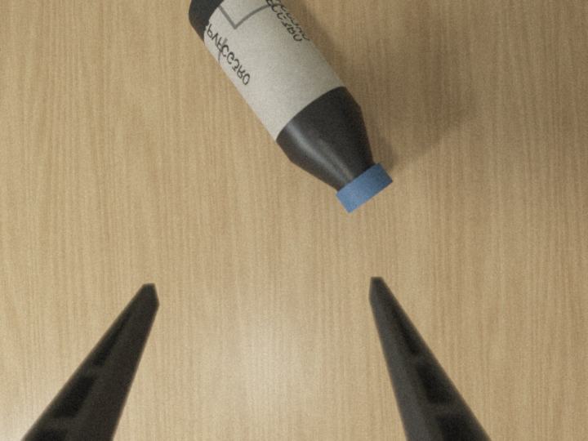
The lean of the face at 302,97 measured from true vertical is 88°.
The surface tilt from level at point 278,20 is 33°.
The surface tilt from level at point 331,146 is 24°.
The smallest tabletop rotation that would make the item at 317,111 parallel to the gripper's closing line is 55°.
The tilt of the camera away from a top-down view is 5°.
